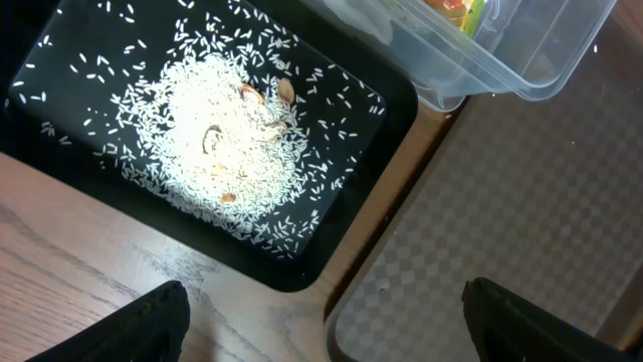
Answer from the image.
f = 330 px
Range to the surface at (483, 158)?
12.0 inches
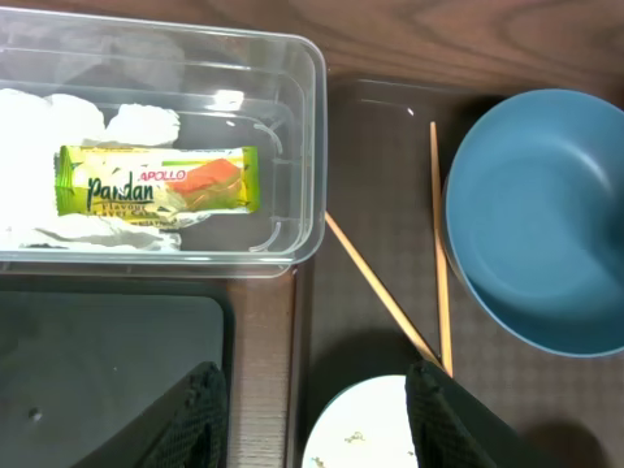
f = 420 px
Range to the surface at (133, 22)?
9.6 inches
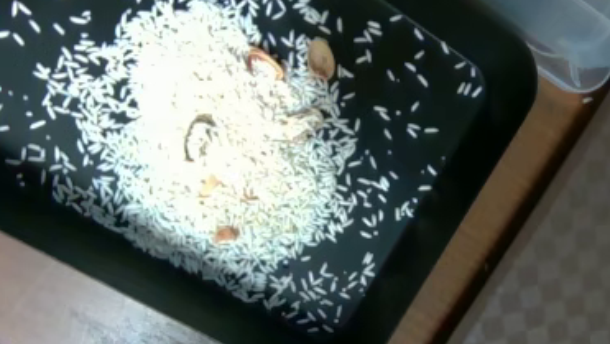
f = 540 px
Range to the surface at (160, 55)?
10.5 inches
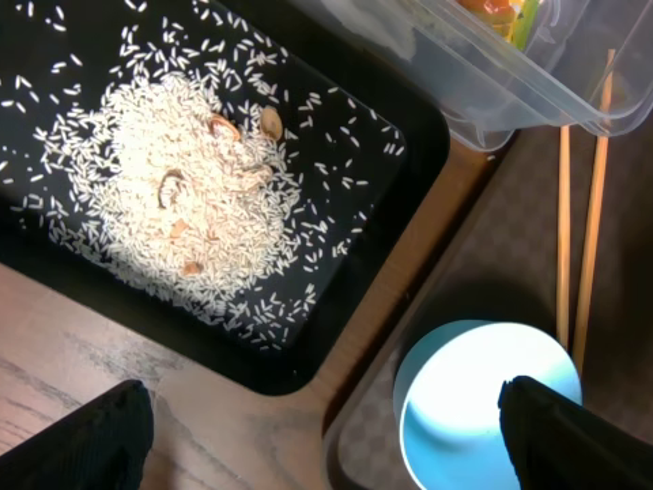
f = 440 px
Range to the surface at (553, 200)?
12.1 inches
